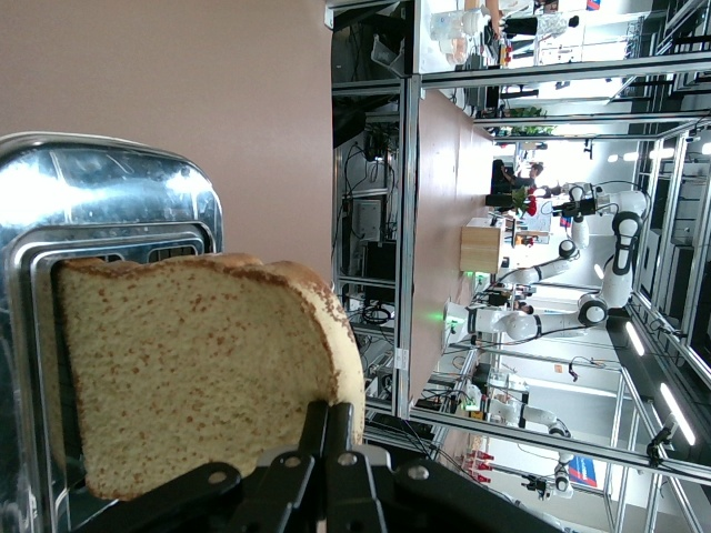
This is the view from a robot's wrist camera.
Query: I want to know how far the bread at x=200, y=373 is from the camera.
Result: Around 17.1 centimetres
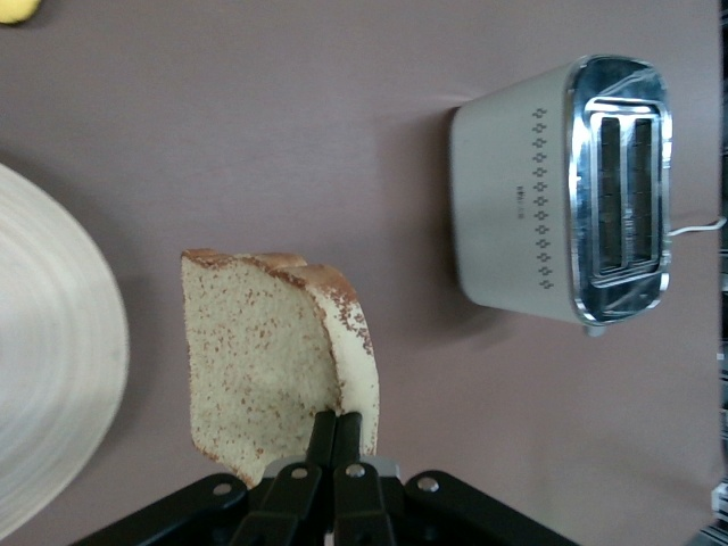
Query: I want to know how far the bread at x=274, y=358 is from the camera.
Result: Around 16.5 centimetres
